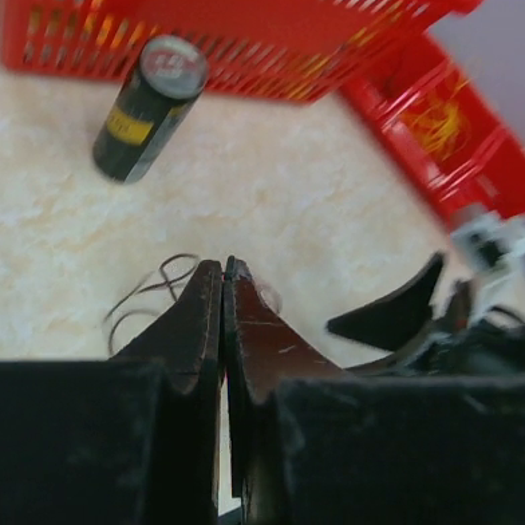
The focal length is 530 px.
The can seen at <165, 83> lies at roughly 39 cm from the camera.
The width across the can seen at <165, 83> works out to 5 cm.
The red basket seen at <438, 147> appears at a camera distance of 74 cm.
